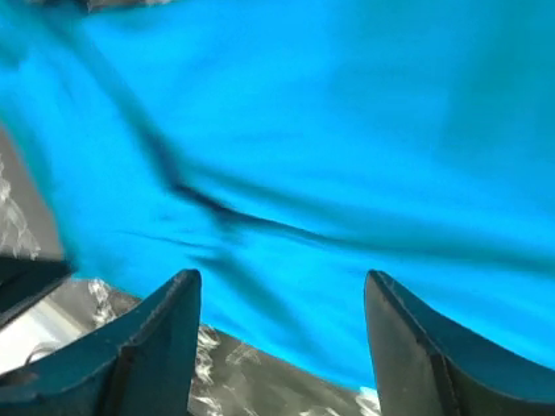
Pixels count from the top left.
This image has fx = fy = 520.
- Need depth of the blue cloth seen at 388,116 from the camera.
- Roughly 0.186 metres.
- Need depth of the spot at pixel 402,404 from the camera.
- Roughly 0.102 metres.
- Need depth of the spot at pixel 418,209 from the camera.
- Roughly 0.199 metres.
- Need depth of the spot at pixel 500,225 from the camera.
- Roughly 0.180 metres.
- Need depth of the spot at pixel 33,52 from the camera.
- Roughly 0.313 metres.
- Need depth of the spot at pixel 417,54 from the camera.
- Roughly 0.168 metres.
